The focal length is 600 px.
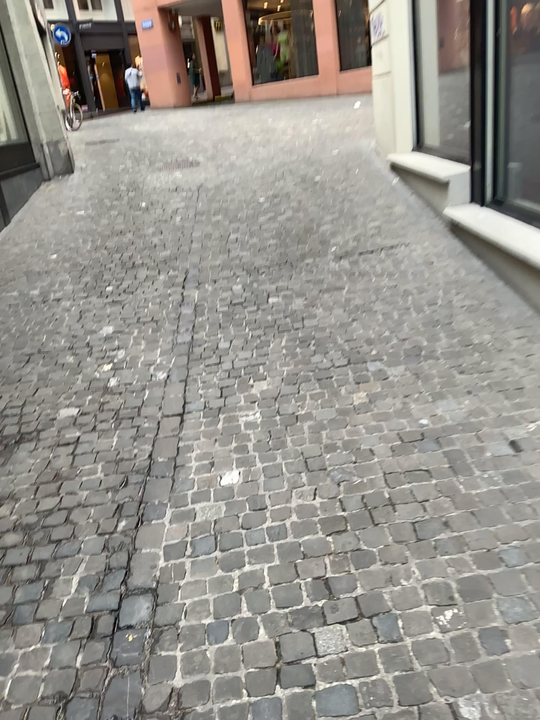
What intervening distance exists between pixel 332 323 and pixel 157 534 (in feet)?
6.81

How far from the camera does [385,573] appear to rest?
80.6 inches

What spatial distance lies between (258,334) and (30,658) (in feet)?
8.04

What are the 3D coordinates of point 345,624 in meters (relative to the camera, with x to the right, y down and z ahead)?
(0.24, 0.85, 1.86)

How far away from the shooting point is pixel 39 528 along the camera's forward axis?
2.49 metres

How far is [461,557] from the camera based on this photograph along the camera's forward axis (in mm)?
2047

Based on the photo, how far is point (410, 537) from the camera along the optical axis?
218 cm

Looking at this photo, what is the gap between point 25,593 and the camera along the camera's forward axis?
217 cm

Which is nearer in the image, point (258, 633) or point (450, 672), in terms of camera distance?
point (450, 672)

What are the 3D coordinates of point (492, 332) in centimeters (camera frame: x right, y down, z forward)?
(130, -12, 346)

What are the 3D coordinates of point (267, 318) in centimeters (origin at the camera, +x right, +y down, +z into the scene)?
(-1, -24, 423)

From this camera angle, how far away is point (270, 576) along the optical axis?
2.09m

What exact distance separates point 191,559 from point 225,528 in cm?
19

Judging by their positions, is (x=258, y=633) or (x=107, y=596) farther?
(x=107, y=596)

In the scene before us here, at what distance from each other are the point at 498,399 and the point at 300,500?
3.70 ft

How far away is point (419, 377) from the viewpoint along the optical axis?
3.21 meters

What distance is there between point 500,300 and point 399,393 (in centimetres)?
112

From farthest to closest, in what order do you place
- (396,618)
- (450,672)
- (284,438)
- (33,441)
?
(33,441) > (284,438) > (396,618) > (450,672)

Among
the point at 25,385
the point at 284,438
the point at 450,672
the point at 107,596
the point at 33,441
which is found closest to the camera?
the point at 450,672

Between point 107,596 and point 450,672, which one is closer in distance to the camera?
point 450,672

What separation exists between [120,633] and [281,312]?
2.69 m

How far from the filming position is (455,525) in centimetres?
218

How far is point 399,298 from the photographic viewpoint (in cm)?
416
